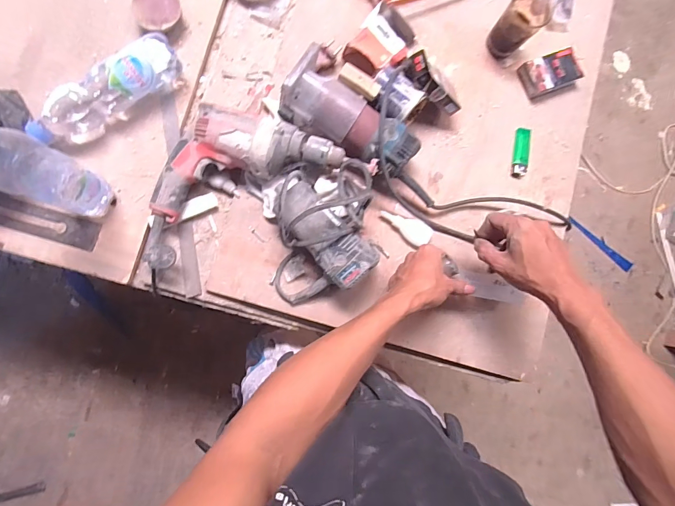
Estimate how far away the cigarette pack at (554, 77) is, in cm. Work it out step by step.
Opposite edges: (521, 84), (578, 62)
Actual span ≈ 10.4 cm
Apparent span = √((578 − 521)² + (84 − 62)²) = 61 px
Focal length ≈ 360 px
Depth = focal length × actual span / apparent span = 360 × 10.4 / 61 = 61.4 cm
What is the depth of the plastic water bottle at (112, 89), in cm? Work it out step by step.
Opposite edges: (36, 139), (176, 53)
Actual span ≈ 24.3 cm
Apparent span = √((176 − 36)² + (139 − 53)²) = 164 px
Depth = focal length × actual span / apparent span = 360 × 24.3 / 164 = 53.3 cm
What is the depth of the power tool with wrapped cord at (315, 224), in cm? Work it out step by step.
Opposite edges: (294, 169), (311, 300)
Actual span ≈ 19.1 cm
Apparent span = √((311 − 294)² + (300 − 169)²) = 132 px
Depth = focal length × actual span / apparent span = 360 × 19.1 / 132 = 52.1 cm
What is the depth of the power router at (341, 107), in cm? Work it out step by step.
Opposite edges: (293, 67), (402, 168)
Actual span ≈ 22.4 cm
Apparent span = √((402 − 293)² + (168 − 67)²) = 149 px
Depth = focal length × actual span / apparent span = 360 × 22.4 / 149 = 54.1 cm
